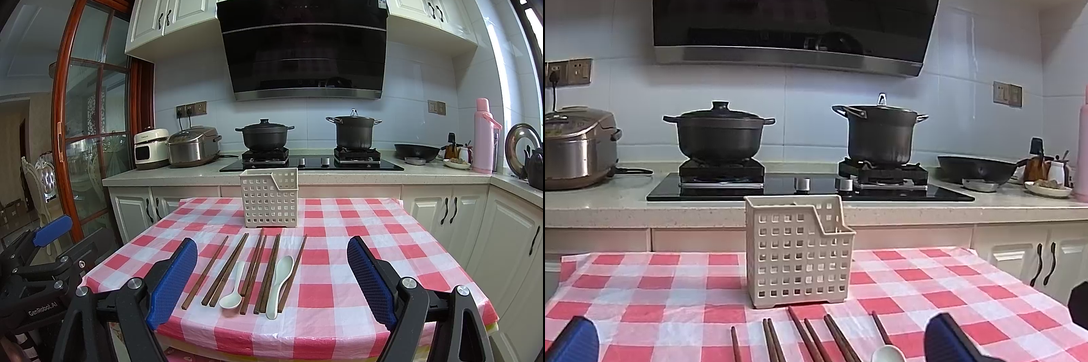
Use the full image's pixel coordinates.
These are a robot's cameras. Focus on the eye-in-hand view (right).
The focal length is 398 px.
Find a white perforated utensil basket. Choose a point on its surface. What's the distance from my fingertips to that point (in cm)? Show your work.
Where the fingertips would meet: at (761, 311), depth ≈ 13.1 cm
White perforated utensil basket: at (799, 252), depth ≈ 54.1 cm
Ahead = object depth − fingertip depth = 54.1 − 13.1 = 41.0 cm
Right of the fingertips ≈ 5.2 cm
Down from the fingertips ≈ 2.5 cm
Straight-line distance = √(ahead² + right² + down²) = √(41.0² + 5.2² + 2.5²) = 41.4 cm
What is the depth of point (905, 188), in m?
1.037
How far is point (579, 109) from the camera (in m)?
1.022
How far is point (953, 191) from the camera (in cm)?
104.5
